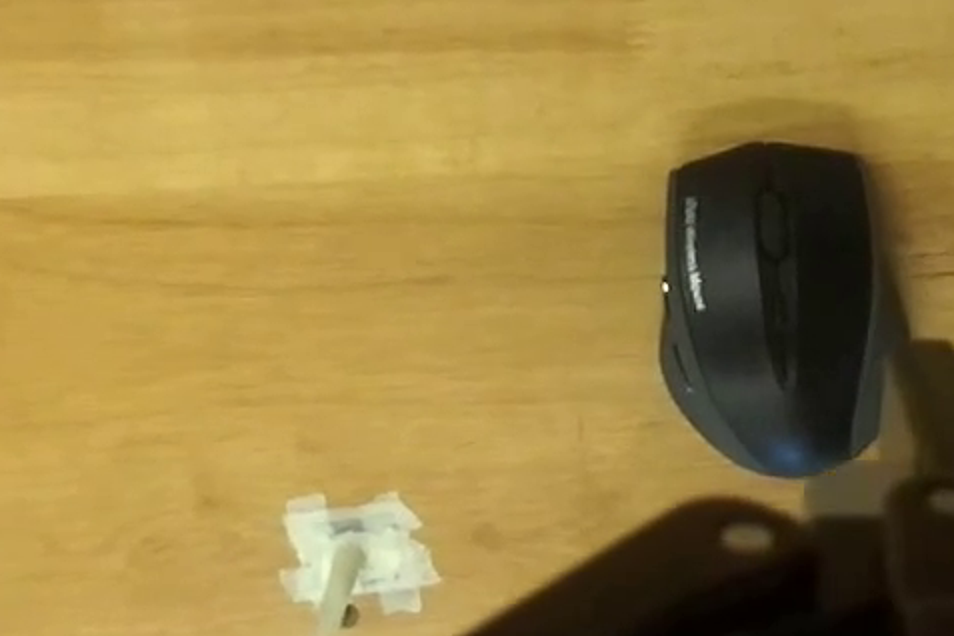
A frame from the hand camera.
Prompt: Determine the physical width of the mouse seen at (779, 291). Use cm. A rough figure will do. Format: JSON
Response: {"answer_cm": 7}

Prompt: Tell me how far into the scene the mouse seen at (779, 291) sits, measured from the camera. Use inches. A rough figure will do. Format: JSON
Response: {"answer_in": 15}

